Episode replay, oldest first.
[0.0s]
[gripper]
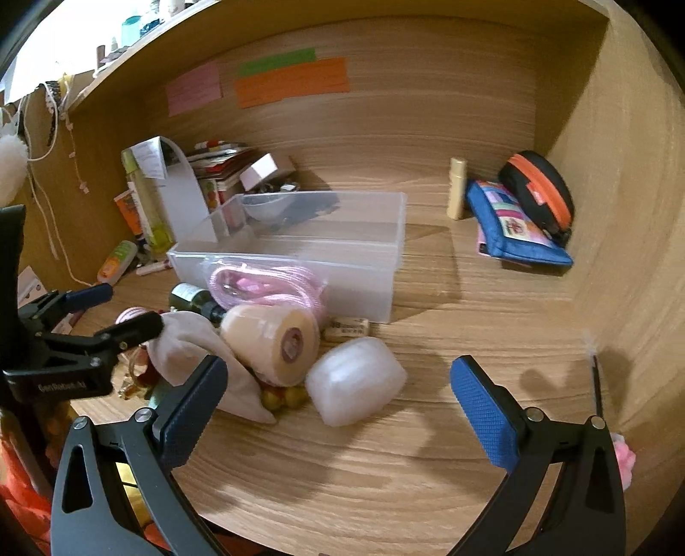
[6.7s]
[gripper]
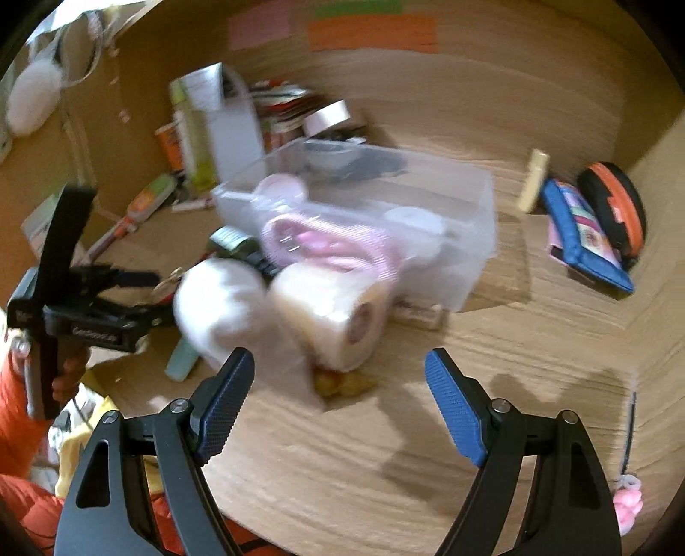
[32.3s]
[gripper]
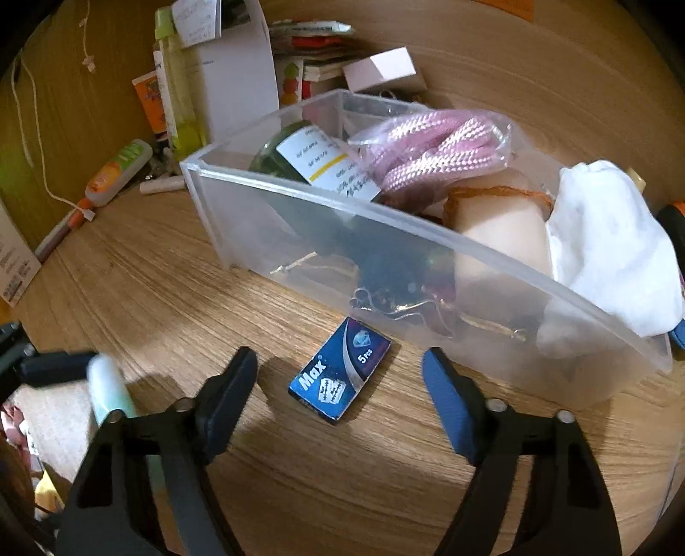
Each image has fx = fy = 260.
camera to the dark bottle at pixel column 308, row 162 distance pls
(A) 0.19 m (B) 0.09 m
(B)

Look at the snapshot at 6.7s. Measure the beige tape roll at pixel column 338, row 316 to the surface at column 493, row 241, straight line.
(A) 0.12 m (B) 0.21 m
(A)

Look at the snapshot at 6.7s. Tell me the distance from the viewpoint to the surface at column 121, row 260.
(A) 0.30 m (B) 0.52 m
(A)

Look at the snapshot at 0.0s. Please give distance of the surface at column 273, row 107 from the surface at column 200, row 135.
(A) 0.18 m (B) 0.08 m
(A)

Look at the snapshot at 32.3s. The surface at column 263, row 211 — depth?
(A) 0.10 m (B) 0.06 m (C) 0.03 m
(A)

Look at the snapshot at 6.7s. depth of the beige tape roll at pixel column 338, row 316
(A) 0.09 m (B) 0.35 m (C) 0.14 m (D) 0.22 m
(C)

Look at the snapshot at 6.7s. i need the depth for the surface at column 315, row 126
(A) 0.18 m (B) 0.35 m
(B)

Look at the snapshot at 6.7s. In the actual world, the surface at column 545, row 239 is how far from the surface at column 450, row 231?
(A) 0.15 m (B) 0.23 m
(A)

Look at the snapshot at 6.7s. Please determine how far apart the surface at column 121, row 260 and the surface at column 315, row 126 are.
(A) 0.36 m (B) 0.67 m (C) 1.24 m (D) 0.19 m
(A)

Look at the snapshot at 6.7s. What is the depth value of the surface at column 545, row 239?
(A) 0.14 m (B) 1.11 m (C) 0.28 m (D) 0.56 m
(C)

